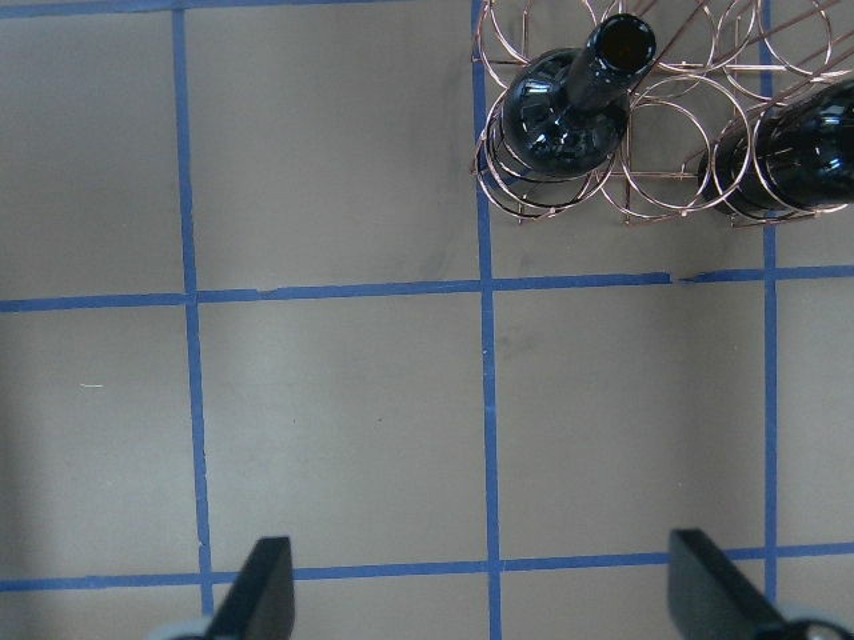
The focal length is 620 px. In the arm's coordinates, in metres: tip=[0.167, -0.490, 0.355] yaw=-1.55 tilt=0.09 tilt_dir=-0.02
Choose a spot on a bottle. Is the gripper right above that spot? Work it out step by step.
Bottle: pixel (565, 110)
Spot straight below the gripper: (444, 390)
Gap right in the image: about 0.059 m
Gap up in the image: about 0.167 m
Image right, in the arm's axes = (cos(yaw), sin(yaw)) = (cos(-1.55), sin(-1.55)) = (0.021, -1.000)
Image up, in the arm's axes = (-sin(yaw), cos(yaw)) = (1.000, 0.021)
Move = gap right * image right + gap up * image up = 0.059 * (0.021, -1.000) + 0.167 * (1.000, 0.021) = (0.168, -0.055) m
Target = tip + move = (0.167, -0.490) + (0.168, -0.055) = (0.335, -0.545) m
Length of the move = sqrt(0.168^2 + (-0.055)^2) = 0.177 m
Lined up (within 0.02 m)? 0.177 >= 0.02, so no
